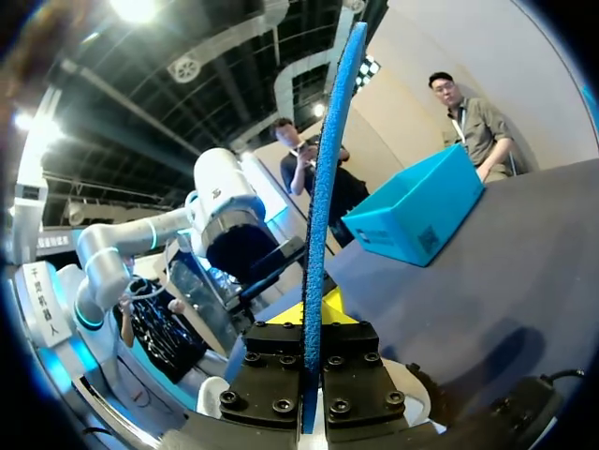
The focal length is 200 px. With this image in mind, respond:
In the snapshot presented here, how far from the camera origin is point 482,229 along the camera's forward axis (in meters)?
0.281

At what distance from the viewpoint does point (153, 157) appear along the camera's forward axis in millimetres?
3320

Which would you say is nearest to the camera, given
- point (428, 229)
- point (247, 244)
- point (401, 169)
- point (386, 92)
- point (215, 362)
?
point (247, 244)

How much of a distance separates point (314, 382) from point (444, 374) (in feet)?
0.609

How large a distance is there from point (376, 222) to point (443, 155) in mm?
290

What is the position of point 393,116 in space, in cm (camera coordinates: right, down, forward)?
(95.7, -135.4, 192.6)

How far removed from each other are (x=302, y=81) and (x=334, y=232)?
4.752 metres

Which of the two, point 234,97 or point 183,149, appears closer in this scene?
point 234,97

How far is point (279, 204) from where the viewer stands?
1.888 meters

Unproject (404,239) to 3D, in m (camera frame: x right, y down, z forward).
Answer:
(0.180, 0.017, 0.358)

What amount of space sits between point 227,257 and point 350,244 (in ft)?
2.477

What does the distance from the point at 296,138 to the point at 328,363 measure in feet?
5.534

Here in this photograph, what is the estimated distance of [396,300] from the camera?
33.1cm

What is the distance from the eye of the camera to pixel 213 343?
2.106m

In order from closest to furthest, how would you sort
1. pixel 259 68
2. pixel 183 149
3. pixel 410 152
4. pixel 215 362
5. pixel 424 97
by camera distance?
pixel 215 362 → pixel 424 97 → pixel 410 152 → pixel 259 68 → pixel 183 149

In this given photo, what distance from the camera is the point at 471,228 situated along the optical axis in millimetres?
314

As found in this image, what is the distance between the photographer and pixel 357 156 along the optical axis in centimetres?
219.9

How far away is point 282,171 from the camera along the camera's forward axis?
5.313 ft

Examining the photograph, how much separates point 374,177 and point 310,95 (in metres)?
4.281

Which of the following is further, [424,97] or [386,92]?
[386,92]

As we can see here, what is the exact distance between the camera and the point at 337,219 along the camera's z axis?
5.050ft

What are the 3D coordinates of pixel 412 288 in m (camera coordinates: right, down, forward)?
(0.185, 0.107, 0.325)

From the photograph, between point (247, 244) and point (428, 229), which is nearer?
point (247, 244)
